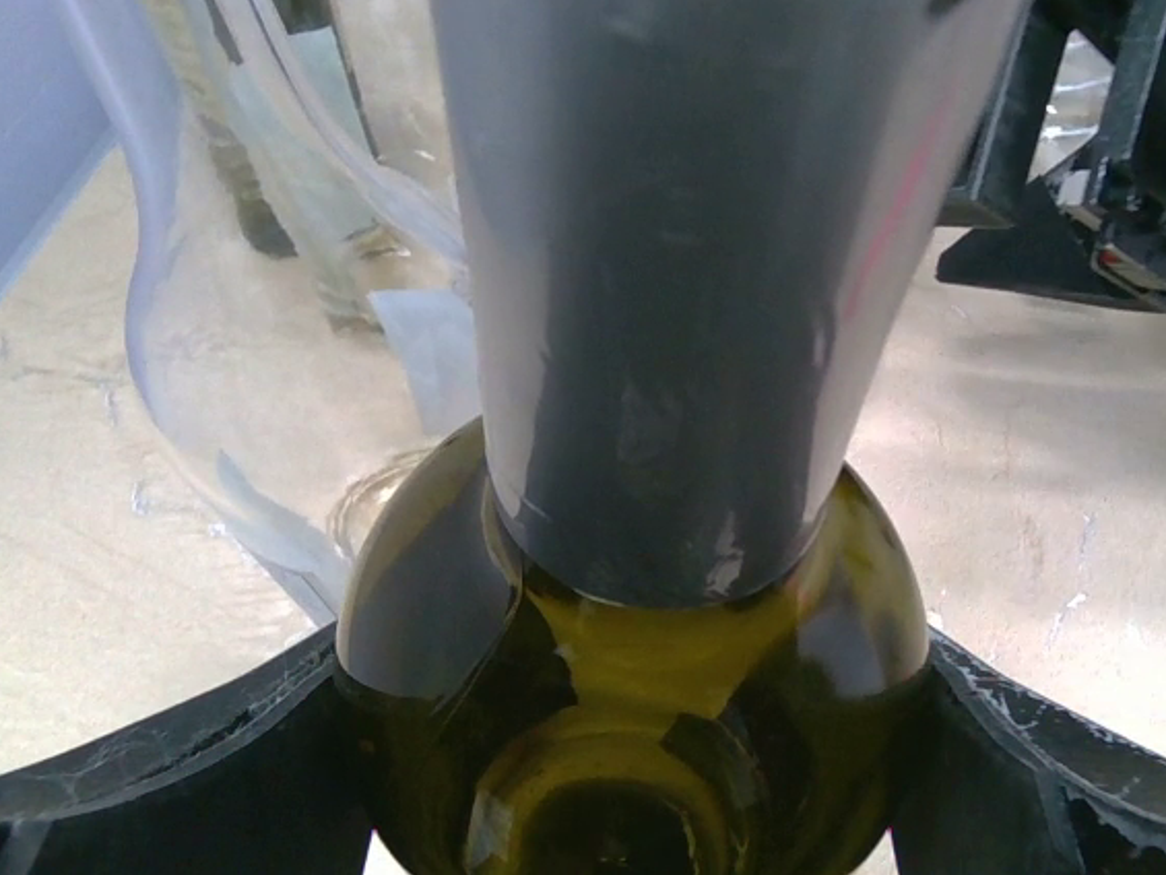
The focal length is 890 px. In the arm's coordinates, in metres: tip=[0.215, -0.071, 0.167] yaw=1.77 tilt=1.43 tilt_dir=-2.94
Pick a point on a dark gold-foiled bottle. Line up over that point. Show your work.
Dark gold-foiled bottle: pixel (630, 764)
Spot straight below the gripper: (642, 837)
Gap right in the picture ≈ 0.000 m
Gap up in the picture ≈ -0.035 m (as if seen from straight overhead; perspective puts the point's pixel above the landing spot)
Picture right, in the arm's axes = (cos(yaw), sin(yaw)) = (cos(1.77), sin(1.77)) = (-0.198, 0.980)
Picture up, in the arm's axes = (-sin(yaw), cos(yaw)) = (-0.980, -0.198)
Move = gap right * picture right + gap up * picture up = 0.000 * (-0.198, 0.980) + (-0.035) * (-0.980, -0.198) = (0.034, 0.007) m
New position = tip + move = (0.215, -0.071) + (0.034, 0.007) = (0.249, -0.064) m
Distance to move = sqrt(0.034^2 + 0.007^2) = 0.035 m
Lined up before the move (within 0.02 m)? 0.035 >= 0.02, so no
